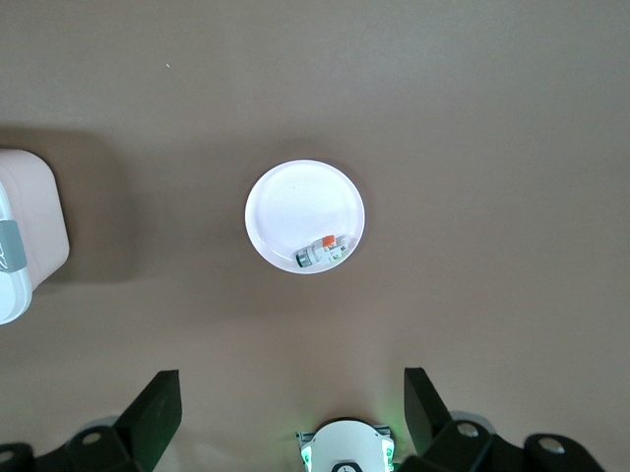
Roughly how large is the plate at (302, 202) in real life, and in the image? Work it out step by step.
Physical size ~ 18.5 cm
Edges: (245, 216), (364, 216)
Size in the image = 364 - 245 = 119 px
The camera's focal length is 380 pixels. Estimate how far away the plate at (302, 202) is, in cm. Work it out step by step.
Distance from the camera = focal length * physical size / size in the image = 380 * 18.5 / 119 = 59.1 cm
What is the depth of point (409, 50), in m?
0.520
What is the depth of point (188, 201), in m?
0.601
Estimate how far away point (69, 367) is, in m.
0.719
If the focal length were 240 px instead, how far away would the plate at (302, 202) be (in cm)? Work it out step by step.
Distance from the camera = focal length * physical size / size in the image = 240 * 18.5 / 119 = 37.3 cm
